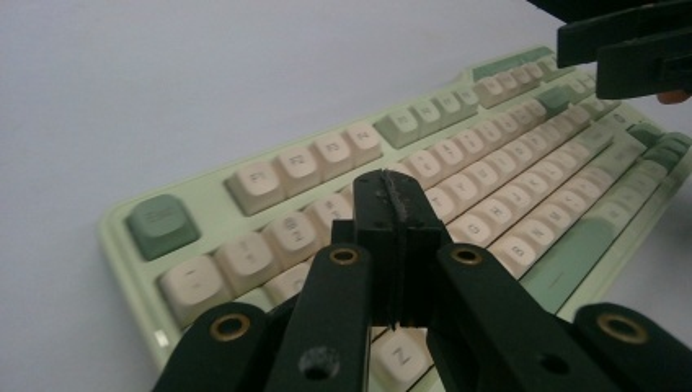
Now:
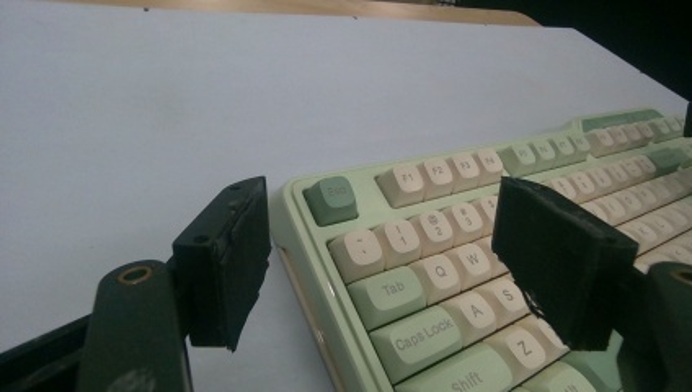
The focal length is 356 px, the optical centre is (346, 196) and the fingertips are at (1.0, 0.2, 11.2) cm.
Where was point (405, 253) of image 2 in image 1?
[255, 273]
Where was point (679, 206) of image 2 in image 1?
[569, 147]
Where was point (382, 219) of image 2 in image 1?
[226, 237]
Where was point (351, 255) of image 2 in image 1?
[180, 295]
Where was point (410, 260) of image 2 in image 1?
[266, 278]
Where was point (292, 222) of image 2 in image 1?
[112, 264]
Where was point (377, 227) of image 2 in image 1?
[219, 249]
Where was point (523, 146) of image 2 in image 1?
[402, 111]
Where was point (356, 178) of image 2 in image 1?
[193, 190]
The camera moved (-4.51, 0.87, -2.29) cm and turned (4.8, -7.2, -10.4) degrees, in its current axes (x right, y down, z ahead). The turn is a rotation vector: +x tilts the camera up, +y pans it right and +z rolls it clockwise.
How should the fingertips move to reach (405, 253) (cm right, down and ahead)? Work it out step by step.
Same point in image 1: (255, 273)
Lens distortion: small
With the camera's turn undone = (255, 273) rotated by (-4.8, 7.2, 10.4) degrees = (285, 289)
Shift in x = 285 - 405 = -120 px
Pixels from centre = 285 - 346 = -61 px
Depth = (focal length * move right - pixels from centre * move ahead) / shift = (356 * (-4.51) - (-61) * (-2.29)) / (-120) = (-1605.56 - 139.69) / (-120) = -1745.25 / (-120) = 14.5 cm
Right of the camera = (x - centre x) * depth / focal length = (405 - 346) * 14.5 / 356 = 2.4 cm
Down from the camera = (y - centre y) * depth / focal length = (253 - 196) * 14.5 / 356 = 2.3 cm
From the fingertips = (right, down, depth) - fingertips = (2.4, 2.3, 14.5) - (1.0, 0.2, 11.2) = (1.4, 2.1, 3.3) cm
Between the fingers? no
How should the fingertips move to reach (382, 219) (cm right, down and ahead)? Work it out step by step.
Same point in image 1: (226, 237)
Lens distortion: small
With the camera's turn undone = (226, 237) rotated by (-4.8, 7.2, 10.4) degrees = (265, 248)
Shift in x = 265 - 382 = -117 px
Pixels from centre = 265 - 346 = -81 px
Depth = (focal length * move right - pixels from centre * move ahead) / shift = (356 * (-4.51) - (-81) * (-2.29)) / (-117) = (-1605.56 - 185.49) / (-117) = -1791.05 / (-117) = 15.3 cm
Right of the camera = (x - centre x) * depth / focal length = (382 - 346) * 15.3 / 356 = 1.5 cm
Down from the camera = (y - centre y) * depth / focal length = (219 - 196) * 15.3 / 356 = 1.0 cm
From the fingertips = (right, down, depth) - fingertips = (1.5, 1.0, 15.3) - (1.0, 0.2, 11.2) = (0.5, 0.8, 4.1) cm
Between the fingers? no
